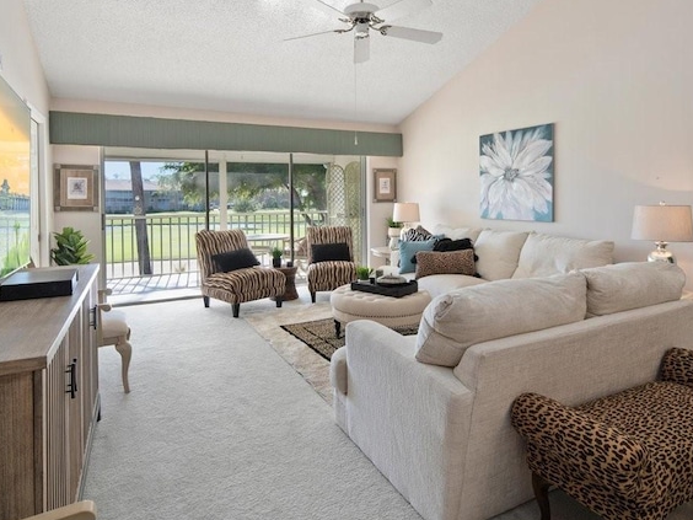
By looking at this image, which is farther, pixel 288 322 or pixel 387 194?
pixel 387 194

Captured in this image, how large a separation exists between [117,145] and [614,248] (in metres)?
5.50

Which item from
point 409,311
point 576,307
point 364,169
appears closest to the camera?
point 576,307

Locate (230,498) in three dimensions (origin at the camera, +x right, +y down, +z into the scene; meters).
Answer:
(-0.49, 1.01, 2.02)

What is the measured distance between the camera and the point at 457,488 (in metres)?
1.71

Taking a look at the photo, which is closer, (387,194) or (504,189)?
(504,189)

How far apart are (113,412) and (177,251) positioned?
4.68 m

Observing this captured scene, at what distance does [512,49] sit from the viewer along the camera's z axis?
5.16 meters

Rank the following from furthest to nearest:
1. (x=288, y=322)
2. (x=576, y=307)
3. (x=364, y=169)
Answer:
(x=364, y=169)
(x=288, y=322)
(x=576, y=307)

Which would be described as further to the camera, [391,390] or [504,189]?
[504,189]

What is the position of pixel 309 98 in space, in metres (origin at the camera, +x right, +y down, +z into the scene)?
(-0.49, -2.09, 6.25)

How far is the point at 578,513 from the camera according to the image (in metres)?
1.86

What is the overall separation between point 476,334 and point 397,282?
2.46 meters

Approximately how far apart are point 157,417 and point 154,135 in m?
4.16

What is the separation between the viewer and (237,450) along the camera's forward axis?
7.90 ft

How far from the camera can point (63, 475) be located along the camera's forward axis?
1.48 metres

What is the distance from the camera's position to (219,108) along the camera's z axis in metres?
6.21

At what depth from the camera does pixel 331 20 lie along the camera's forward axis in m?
4.58

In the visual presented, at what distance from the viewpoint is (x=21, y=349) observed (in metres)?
1.20

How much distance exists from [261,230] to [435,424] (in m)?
5.98

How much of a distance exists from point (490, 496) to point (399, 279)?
2531 mm

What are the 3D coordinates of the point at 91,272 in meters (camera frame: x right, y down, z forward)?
(-1.37, 0.07, 2.58)

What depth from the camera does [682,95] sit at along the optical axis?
3.66 meters
